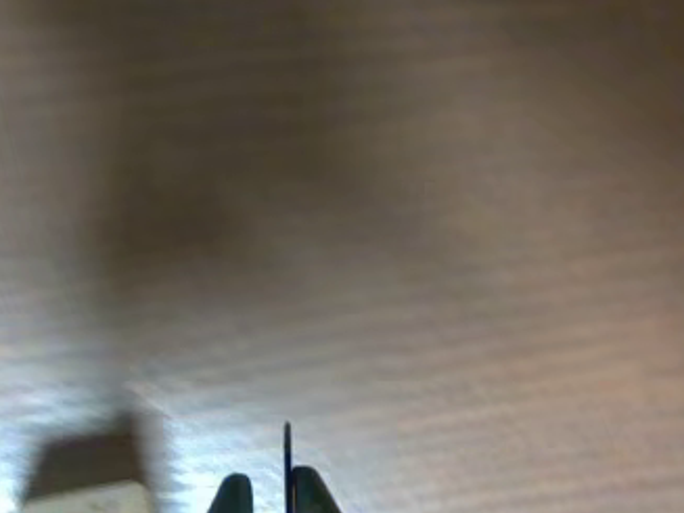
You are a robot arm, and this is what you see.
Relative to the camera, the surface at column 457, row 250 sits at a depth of 163 millimetres.
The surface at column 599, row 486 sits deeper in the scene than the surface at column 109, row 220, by 28 millimetres.
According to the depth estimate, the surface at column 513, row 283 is 167 millimetres from the camera.
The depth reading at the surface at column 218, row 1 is 150 millimetres.
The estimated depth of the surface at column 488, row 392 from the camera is 165 millimetres.
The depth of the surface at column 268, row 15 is 153 millimetres.
